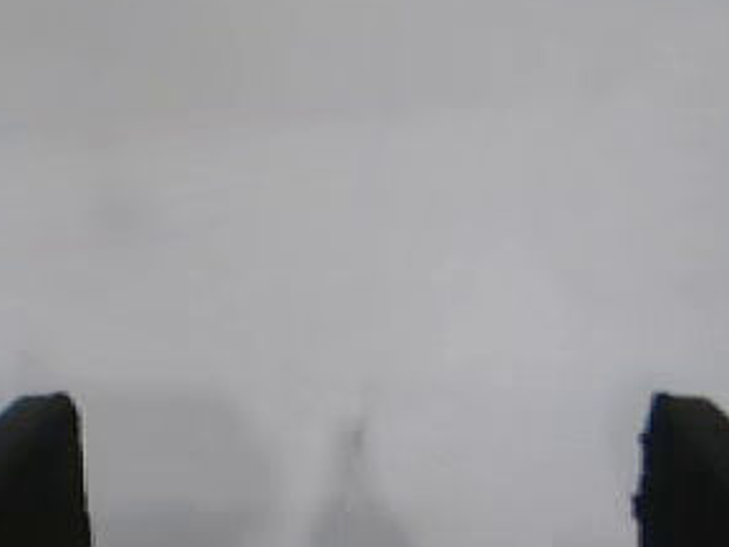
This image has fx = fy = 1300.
* **depth at the point at <500, 495> (mm):** 331
* **viewer distance to the point at <530, 119> (mm):** 343
* **viewer distance to the point at <276, 248> (mm):** 337
* **the point at <160, 510> z-depth (mm):** 328
* **estimated 3D distance, the point at <276, 248> to the point at <298, 452> (mm):** 52
* **Distance (the point at <500, 495>, the point at <530, 119>) (mm):** 98
* **the point at <601, 389> camera depth (mm):** 335
* **the point at <114, 374> depth (mm):** 331
